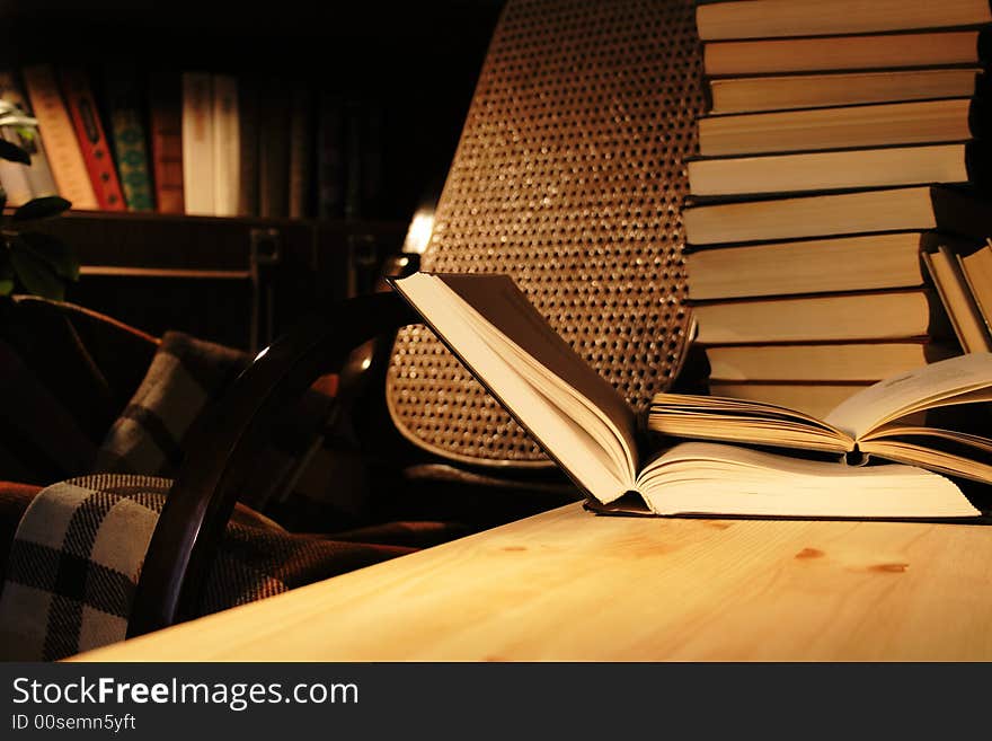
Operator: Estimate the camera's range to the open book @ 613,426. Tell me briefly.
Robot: Depth: 67.0 centimetres.
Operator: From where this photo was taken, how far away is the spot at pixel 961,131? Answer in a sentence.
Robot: Its depth is about 81.7 centimetres.
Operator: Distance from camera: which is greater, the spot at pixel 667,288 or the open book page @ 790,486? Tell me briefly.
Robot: Probably the spot at pixel 667,288.
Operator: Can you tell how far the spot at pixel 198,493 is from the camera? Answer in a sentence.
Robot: Its depth is about 62.1 centimetres.
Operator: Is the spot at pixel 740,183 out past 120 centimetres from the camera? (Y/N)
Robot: N.
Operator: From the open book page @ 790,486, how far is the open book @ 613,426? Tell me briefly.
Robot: Roughly 7.4 centimetres.
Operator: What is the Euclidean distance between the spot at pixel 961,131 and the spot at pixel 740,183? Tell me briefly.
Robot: Approximately 11.1 centimetres.
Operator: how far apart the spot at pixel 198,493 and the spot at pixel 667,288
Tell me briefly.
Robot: 41.0 centimetres
